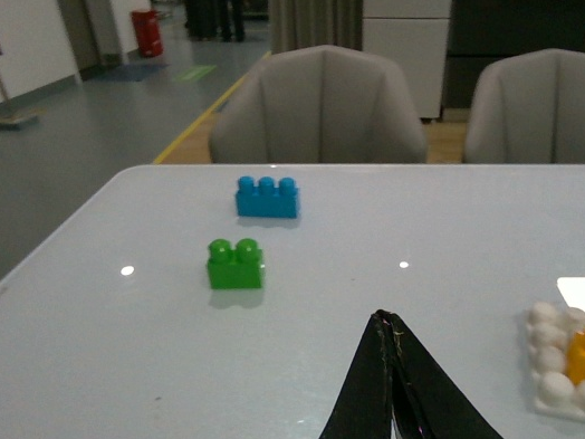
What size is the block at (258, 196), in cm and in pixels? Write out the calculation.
True size ≈ 9.6 cm
Edge pixels: (236, 195), (298, 198)
Size in pixels = √((298 − 236)² + (198 − 195)²) = 62 px
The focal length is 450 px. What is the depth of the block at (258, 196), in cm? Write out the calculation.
Depth = focal length × true size / size in pixels = 450 × 9.6 / 62 = 69.7 cm
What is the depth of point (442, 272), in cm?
57.7
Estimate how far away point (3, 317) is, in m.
0.513
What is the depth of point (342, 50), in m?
1.052
